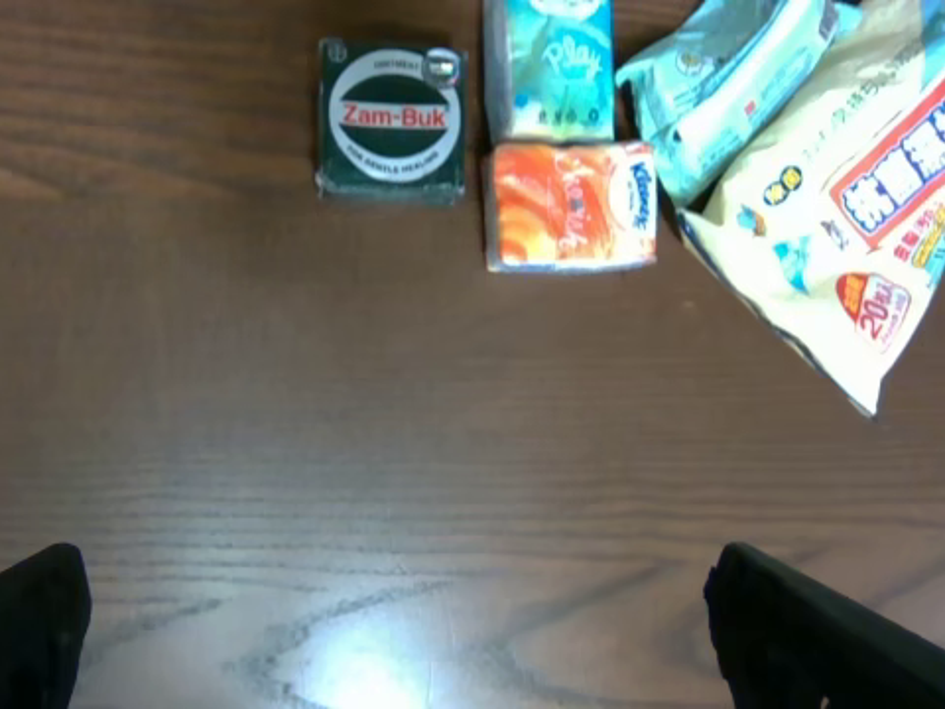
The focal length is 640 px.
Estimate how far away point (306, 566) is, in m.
0.295
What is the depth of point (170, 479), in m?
0.286
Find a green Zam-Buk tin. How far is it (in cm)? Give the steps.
Position in the image: (392, 87)
Endpoints: (390, 196), (394, 47)
Apparent span = √((394 − 390)² + (196 − 47)²) = 149 px
Physical span ≈ 6.3 cm
Depth = focal length × physical span / apparent span = 640 × 6.3 / 149 = 27.1 cm
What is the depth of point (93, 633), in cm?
28.4
